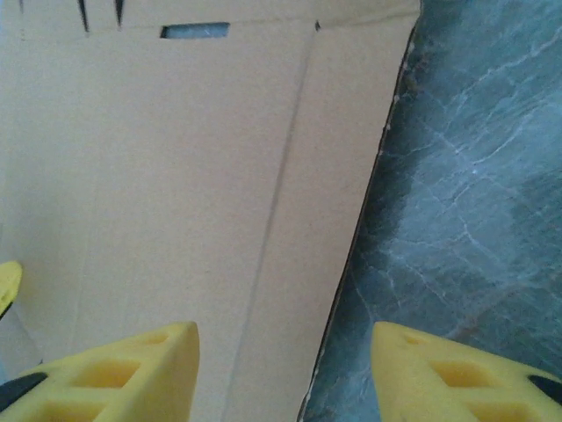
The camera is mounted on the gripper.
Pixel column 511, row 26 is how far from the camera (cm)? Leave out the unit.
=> 9
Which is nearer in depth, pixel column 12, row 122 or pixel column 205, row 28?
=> pixel column 205, row 28
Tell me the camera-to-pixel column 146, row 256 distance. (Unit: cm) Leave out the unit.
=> 20
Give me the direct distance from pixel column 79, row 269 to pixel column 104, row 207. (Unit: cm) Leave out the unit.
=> 6
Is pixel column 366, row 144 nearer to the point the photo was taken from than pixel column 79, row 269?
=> Yes
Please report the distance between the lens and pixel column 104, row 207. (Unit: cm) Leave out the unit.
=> 24
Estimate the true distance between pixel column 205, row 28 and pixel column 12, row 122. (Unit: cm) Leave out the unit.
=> 32
